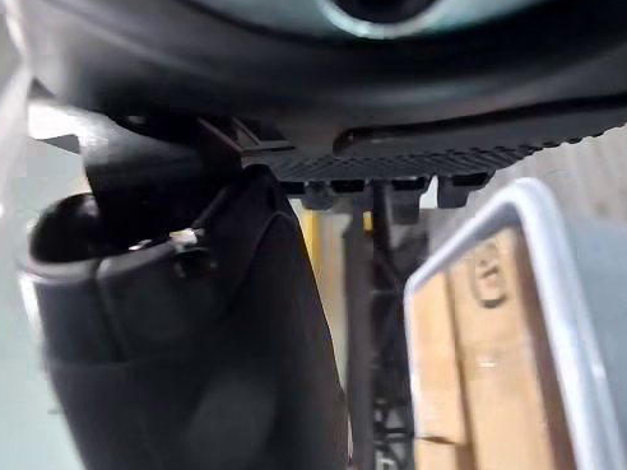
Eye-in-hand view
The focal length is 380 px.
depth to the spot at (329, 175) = 9.3 cm
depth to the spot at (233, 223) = 6.1 cm
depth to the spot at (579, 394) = 29.0 cm
